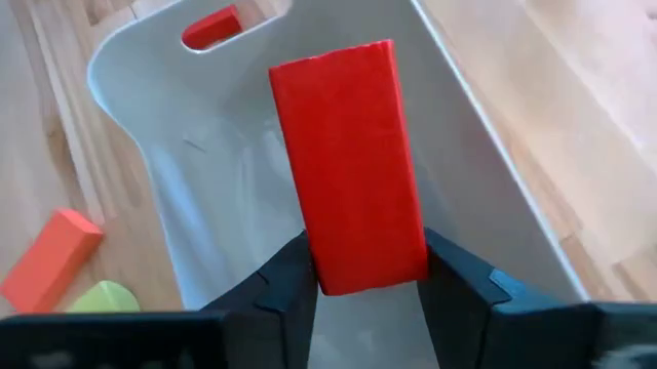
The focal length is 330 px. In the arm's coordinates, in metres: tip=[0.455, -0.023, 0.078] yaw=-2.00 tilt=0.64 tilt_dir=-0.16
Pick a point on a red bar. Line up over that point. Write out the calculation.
Red bar: at (348, 165)
Where the gripper would land: (366, 242)
Offset right in the image: about 0.000 m
Offset up in the image: about 0.015 m
Image right, in the arm's axes = (cos(yaw), sin(yaw)) = (cos(-2.00), sin(-2.00)) = (-0.416, -0.909)
Image up, in the arm's axes = (-sin(yaw), cos(yaw)) = (0.909, -0.416)
Move = offset right * image right + offset up * image up = 0.000 * (-0.416, -0.909) + 0.015 * (0.909, -0.416) = (0.014, -0.006) m
Target = tip + move = (0.455, -0.023) + (0.014, -0.006) = (0.469, -0.029) m
Length of the move = sqrt(0.014^2 + (-0.006)^2) = 0.015 m
Lined up before moving (within 0.02 m)? 0.015 < 0.02, so yes
